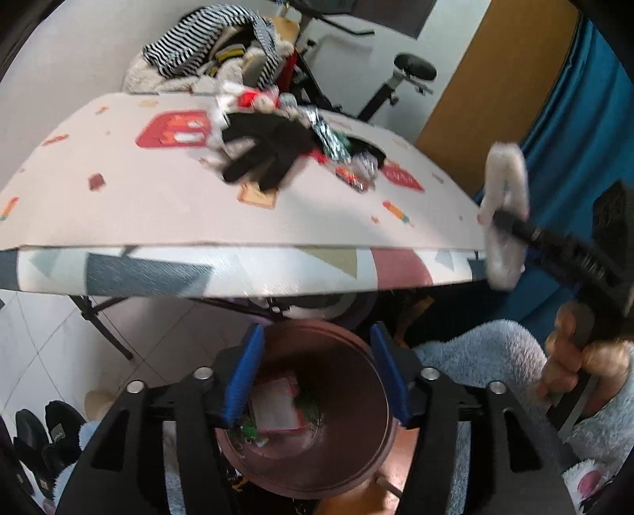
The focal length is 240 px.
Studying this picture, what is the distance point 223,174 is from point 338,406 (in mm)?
447

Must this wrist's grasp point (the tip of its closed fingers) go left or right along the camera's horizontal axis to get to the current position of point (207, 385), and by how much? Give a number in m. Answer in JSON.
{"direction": "left", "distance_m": 0.037}

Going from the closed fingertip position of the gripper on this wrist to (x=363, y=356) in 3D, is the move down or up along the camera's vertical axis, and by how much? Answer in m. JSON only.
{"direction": "down", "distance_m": 0.107}

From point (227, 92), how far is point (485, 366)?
585mm

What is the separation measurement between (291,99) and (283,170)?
12.13 inches

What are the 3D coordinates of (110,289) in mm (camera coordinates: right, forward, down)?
(-160, 140, 20)

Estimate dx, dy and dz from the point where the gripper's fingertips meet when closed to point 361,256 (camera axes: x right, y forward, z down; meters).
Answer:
(0.046, 0.110, -0.042)

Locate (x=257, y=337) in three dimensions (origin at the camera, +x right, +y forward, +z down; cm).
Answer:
(-2.7, 10.8, 3.4)

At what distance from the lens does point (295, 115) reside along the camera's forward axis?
0.979ft

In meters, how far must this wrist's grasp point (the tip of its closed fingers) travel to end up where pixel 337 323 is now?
0.422

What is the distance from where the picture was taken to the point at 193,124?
32.2 centimetres

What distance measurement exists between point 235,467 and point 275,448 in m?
0.265

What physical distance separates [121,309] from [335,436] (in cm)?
65.9

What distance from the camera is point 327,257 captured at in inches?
8.80

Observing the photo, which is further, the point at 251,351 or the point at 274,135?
the point at 274,135

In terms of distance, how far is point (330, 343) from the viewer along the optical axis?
37.0cm

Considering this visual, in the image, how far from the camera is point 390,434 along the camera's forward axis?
0.271 metres

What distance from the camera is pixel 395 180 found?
1.290ft

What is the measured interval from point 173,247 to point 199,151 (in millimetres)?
170

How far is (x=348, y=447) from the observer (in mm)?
333

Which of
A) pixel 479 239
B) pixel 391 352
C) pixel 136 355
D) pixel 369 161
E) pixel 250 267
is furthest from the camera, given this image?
pixel 136 355

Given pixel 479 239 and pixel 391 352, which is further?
pixel 479 239

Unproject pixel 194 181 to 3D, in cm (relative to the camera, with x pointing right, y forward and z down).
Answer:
(-13.1, 23.0, -8.9)

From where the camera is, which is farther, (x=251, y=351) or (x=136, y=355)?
(x=136, y=355)

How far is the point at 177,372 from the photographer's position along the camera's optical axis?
0.510m

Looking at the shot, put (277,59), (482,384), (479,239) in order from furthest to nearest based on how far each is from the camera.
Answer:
(277,59), (479,239), (482,384)

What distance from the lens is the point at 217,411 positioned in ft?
0.201
